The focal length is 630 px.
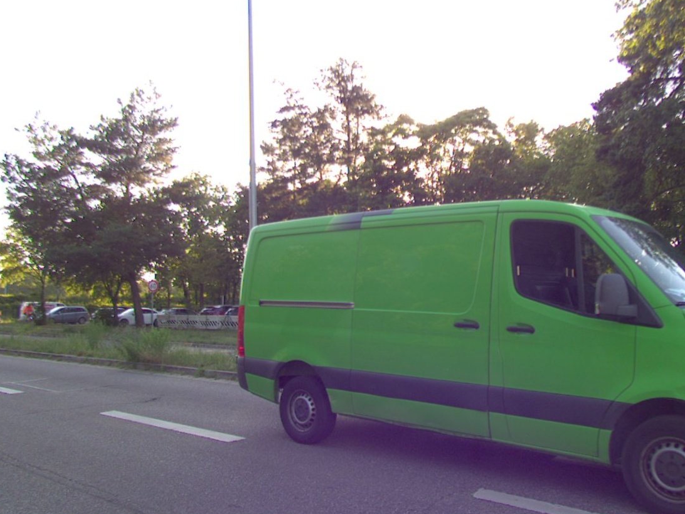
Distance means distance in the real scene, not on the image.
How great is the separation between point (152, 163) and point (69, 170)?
480cm

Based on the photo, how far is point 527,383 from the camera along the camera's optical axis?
15.4ft

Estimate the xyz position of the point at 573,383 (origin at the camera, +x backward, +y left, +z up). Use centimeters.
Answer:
(-447, -170, -90)

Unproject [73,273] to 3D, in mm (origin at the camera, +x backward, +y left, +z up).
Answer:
(-37312, 15583, -1002)

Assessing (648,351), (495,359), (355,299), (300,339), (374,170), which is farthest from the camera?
(374,170)

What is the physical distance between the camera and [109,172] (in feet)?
124

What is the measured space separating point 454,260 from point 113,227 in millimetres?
34152

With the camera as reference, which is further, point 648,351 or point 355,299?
point 355,299

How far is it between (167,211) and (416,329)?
4217 cm

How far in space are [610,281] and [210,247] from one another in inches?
2207

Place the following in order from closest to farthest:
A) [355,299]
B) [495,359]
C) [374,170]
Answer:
1. [495,359]
2. [355,299]
3. [374,170]

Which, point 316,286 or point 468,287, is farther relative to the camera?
point 316,286

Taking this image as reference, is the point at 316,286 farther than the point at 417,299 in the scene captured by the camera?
Yes

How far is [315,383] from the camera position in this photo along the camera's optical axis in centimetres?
618

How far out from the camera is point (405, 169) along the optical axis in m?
46.3

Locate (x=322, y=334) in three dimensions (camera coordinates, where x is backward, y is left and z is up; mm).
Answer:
(-6253, 195, -760)

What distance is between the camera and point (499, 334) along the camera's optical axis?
4.93 m

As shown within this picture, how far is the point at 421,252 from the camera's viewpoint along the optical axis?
5586 mm

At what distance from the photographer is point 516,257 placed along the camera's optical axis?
248 inches

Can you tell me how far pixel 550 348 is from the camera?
461cm

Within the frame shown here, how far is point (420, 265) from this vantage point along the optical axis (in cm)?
556

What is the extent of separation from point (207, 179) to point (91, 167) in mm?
31165

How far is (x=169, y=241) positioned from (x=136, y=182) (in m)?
4.62
